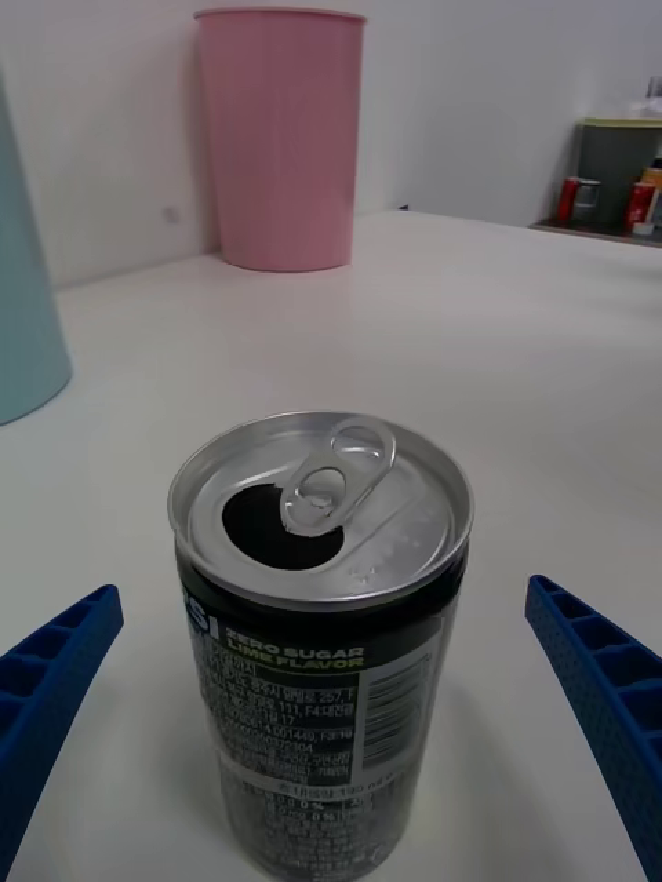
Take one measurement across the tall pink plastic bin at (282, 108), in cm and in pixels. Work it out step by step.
True size ≈ 14.7 cm
Edges: (210, 139), (356, 139)
Size in pixels = 356 - 210 = 146 px
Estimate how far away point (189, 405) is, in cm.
33.1
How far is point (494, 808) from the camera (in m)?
0.142
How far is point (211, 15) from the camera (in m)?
0.473
